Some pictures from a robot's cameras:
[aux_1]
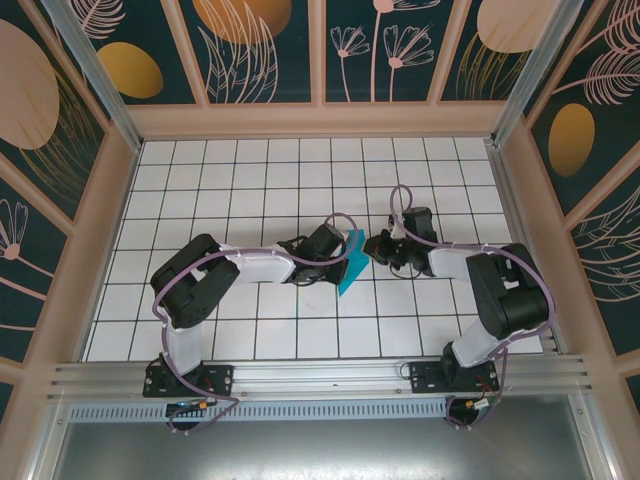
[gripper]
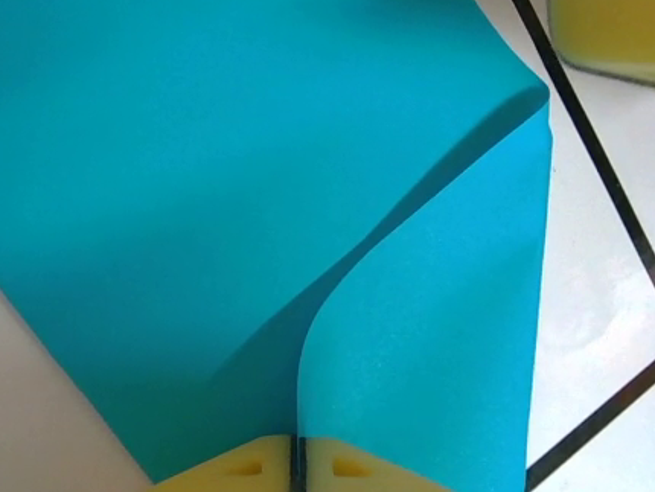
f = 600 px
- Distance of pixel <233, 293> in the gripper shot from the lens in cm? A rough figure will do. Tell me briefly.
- Roughly 9 centimetres from the viewpoint.
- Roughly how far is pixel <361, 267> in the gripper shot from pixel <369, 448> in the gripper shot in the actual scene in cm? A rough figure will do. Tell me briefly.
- roughly 3 centimetres
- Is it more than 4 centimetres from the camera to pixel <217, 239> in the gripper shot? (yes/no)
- Yes.
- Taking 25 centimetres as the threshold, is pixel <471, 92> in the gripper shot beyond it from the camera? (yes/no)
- No.
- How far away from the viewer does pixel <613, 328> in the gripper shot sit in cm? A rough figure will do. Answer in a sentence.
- I'd say 12 centimetres.
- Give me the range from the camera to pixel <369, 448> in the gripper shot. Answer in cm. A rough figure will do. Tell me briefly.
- 10 centimetres or so.
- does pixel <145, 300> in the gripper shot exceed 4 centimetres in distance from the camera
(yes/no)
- Yes.
